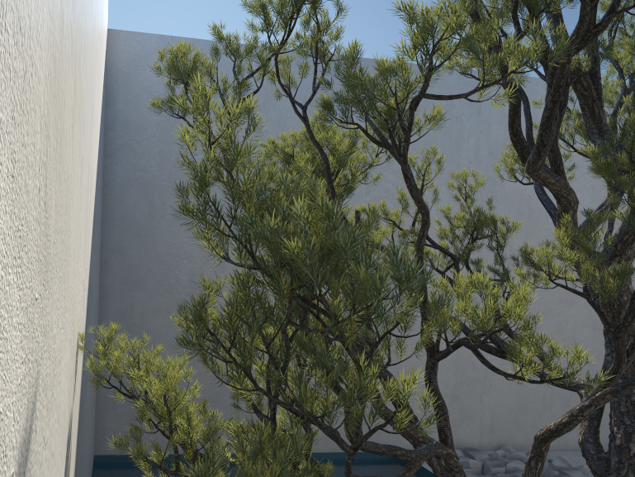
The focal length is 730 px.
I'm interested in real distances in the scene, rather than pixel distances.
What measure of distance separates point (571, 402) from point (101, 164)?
3.82 meters

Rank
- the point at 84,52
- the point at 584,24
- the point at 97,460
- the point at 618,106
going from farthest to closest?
the point at 97,460 > the point at 618,106 > the point at 84,52 > the point at 584,24

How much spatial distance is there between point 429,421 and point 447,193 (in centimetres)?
430

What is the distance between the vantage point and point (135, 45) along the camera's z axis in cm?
480

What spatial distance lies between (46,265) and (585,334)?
5179mm

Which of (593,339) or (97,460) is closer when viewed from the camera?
(97,460)

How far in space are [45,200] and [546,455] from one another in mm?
1623

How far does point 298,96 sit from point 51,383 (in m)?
4.03

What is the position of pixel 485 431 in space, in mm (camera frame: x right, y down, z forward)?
(1250, 1426, 5370)

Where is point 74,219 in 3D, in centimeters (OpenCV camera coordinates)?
(-60, -5, 180)

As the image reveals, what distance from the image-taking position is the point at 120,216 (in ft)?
15.5

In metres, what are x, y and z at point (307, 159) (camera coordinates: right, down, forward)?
(-0.03, -0.25, 2.38)

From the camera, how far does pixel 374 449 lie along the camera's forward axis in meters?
1.47

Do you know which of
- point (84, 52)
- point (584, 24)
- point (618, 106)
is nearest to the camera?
point (584, 24)

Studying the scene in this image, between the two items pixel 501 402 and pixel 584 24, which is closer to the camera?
pixel 584 24

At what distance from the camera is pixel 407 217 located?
5.26 meters

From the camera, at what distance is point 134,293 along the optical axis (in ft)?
15.5

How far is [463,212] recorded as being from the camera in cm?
299

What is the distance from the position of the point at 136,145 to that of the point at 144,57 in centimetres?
56

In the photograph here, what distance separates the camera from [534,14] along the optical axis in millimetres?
1980

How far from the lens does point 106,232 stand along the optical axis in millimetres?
4699

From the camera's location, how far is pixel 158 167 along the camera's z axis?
4804 millimetres

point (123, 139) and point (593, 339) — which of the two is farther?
point (593, 339)
